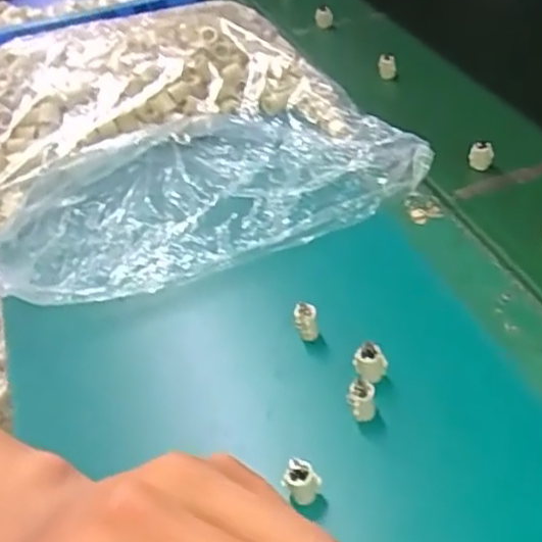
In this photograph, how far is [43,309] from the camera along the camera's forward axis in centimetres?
58.2

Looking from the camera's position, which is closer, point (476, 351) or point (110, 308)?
point (476, 351)

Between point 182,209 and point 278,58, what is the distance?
0.736 ft

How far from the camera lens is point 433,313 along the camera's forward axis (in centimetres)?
49.1

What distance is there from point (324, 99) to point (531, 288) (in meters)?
0.30

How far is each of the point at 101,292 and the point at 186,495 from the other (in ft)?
1.18

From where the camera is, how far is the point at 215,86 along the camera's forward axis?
746 millimetres

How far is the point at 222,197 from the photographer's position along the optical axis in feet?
2.06

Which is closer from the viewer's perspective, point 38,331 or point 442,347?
point 442,347

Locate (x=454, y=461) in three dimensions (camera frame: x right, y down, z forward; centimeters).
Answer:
(10.5, 10.9, 41.1)

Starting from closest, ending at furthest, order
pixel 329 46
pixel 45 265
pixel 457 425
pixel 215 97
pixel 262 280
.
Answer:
pixel 457 425, pixel 262 280, pixel 45 265, pixel 215 97, pixel 329 46

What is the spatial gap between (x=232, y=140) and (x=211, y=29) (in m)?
0.17

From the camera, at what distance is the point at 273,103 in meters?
0.74

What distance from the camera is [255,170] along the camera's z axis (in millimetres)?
645

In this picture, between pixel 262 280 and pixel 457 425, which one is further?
pixel 262 280

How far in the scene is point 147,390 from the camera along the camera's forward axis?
1.861ft

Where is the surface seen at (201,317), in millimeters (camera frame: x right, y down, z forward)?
(-51, 35, 555)

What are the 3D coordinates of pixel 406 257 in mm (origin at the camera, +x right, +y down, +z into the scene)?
(103, -10, 543)

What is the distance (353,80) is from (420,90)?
0.10 m

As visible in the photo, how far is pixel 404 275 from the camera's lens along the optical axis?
526 mm

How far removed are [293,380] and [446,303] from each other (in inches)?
4.69

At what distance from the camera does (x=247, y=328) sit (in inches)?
21.06

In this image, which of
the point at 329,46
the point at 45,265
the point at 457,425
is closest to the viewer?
the point at 457,425
